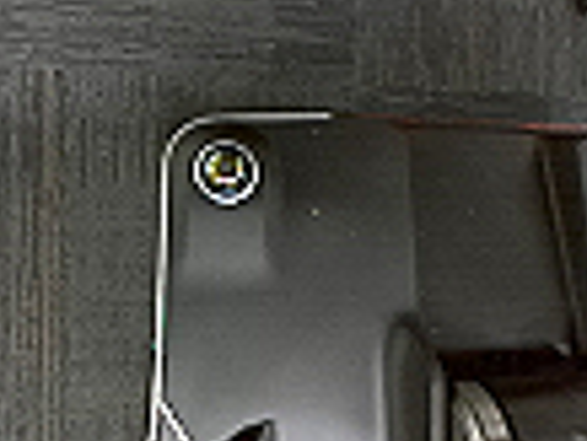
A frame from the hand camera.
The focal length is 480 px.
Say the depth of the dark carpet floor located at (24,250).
It's about 66.6 centimetres away.

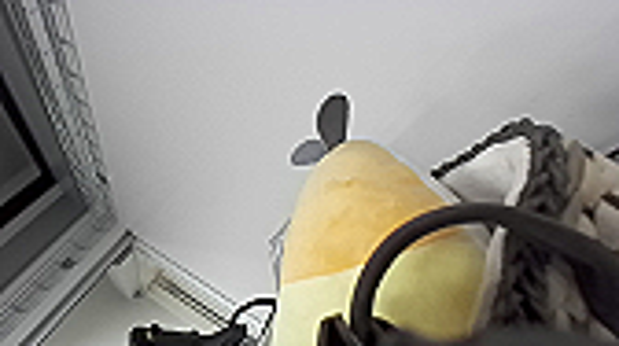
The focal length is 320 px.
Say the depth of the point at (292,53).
It's about 45.5 centimetres away.

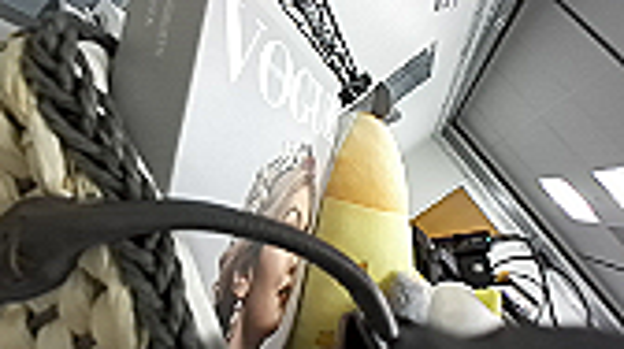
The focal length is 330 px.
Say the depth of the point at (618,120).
It's about 179.3 centimetres away.

